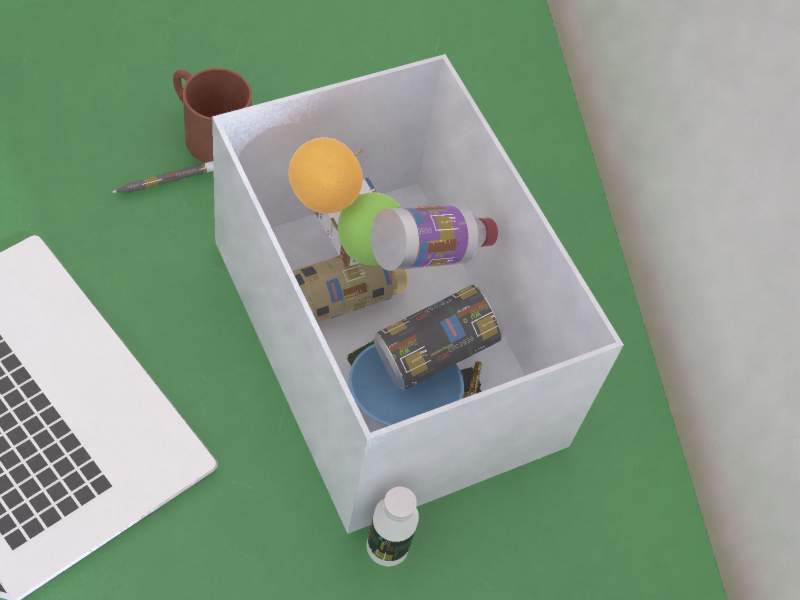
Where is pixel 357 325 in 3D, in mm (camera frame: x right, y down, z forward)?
(-47, 28, 1366)

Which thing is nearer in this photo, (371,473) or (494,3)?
(371,473)

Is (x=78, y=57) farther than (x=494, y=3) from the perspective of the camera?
No

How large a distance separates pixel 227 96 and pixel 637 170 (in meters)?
0.502

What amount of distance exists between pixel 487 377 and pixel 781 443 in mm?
323

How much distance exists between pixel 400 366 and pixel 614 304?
0.315 m

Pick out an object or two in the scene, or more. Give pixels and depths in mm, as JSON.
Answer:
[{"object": "mug", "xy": [208, 101], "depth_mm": 1478}, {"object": "bottle", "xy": [429, 236], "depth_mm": 1197}]

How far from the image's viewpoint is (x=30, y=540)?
1186 mm

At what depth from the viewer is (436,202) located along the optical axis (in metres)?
1.443

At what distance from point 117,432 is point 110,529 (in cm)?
10.5

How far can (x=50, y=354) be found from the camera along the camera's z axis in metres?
1.294

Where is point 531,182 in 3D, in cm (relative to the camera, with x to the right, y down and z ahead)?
(16.1, -14.4, 150.5)

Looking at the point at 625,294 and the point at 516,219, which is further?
the point at 625,294

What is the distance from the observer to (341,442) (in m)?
1.143

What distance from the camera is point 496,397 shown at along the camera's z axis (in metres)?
1.104

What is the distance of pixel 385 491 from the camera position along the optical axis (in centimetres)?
118.3

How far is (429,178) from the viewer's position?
4.724 feet

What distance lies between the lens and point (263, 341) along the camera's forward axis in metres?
1.329
